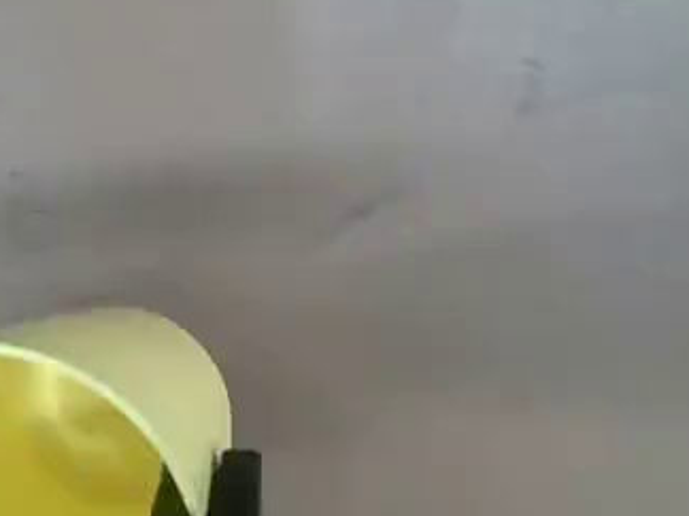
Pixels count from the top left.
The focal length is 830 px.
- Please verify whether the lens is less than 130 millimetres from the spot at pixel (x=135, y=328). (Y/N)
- N
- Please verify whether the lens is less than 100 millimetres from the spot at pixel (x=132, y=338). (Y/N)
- N
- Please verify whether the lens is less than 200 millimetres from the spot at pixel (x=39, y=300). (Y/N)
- N
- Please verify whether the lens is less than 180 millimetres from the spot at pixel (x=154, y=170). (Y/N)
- N
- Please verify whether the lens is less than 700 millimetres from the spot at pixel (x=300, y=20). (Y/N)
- Y
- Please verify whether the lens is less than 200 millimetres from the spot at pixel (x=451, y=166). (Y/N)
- N
